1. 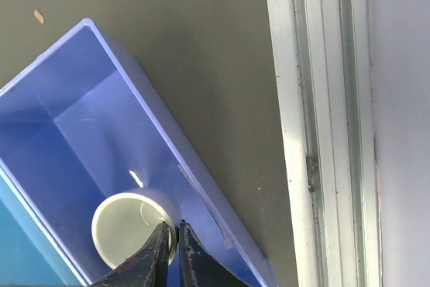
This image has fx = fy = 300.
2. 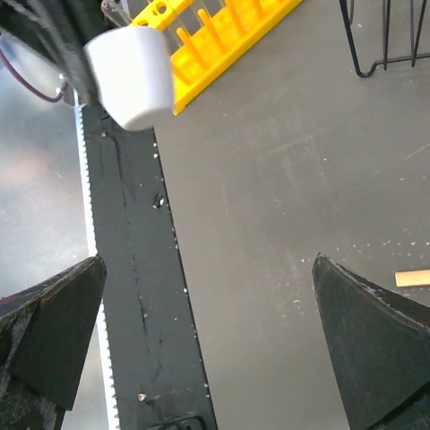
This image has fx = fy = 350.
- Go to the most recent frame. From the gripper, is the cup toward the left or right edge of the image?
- Left
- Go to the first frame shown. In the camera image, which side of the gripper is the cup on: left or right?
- Left
